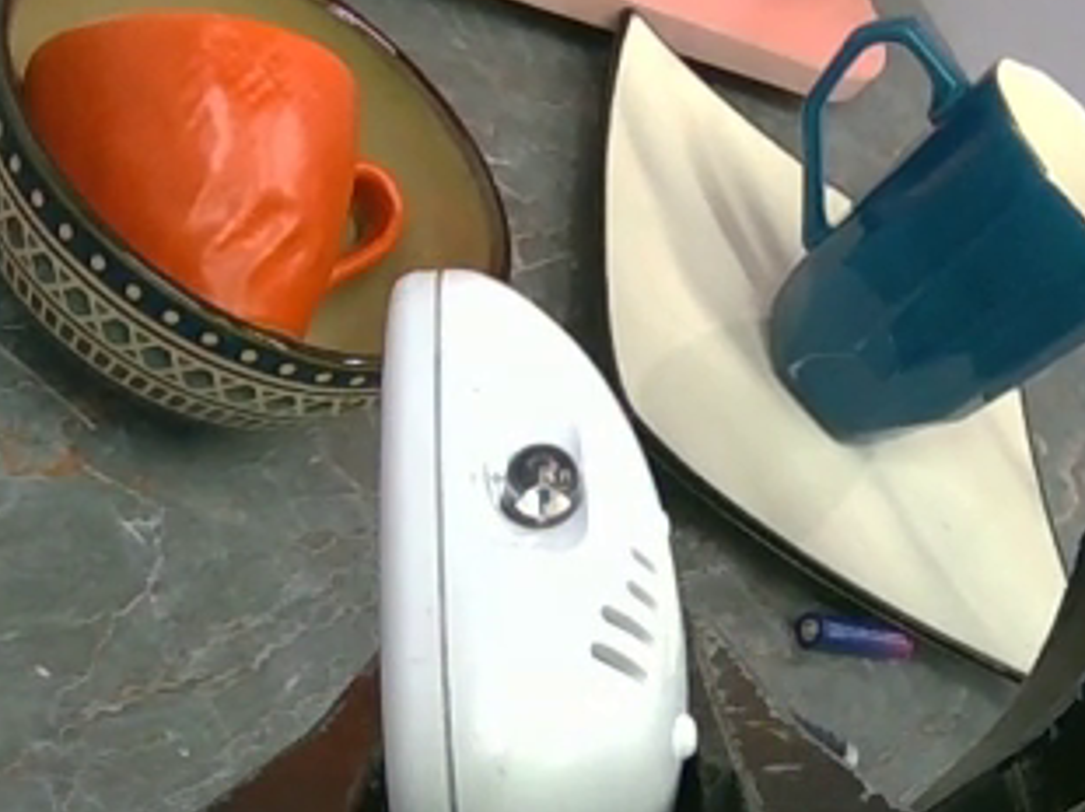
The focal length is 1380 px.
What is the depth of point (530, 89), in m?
0.466
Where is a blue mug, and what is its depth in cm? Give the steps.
Position in the image: (964, 274)
Edge pixels: (936, 421), (996, 69)
Span in the image = √((996 - 936)² + (421 - 69)²) = 357 px
Real span ≈ 10.9 cm
Depth = focal length × real span / span in the image = 1380 × 10.9 / 357 = 42.1 cm
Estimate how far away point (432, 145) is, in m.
0.311
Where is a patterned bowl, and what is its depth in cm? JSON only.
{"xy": [155, 337], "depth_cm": 23.7}
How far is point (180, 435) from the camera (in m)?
0.292
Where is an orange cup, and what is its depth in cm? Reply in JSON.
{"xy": [201, 127], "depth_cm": 25.0}
